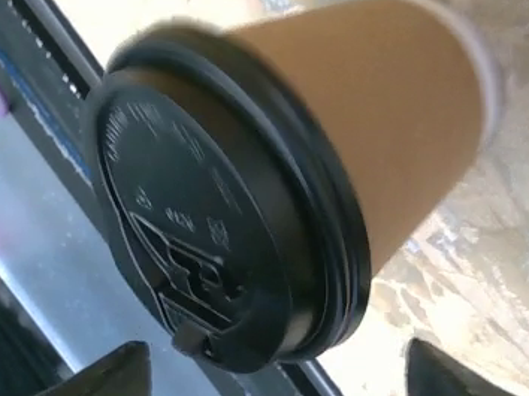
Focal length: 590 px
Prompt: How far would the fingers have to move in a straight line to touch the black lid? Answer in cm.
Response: 4.3 cm

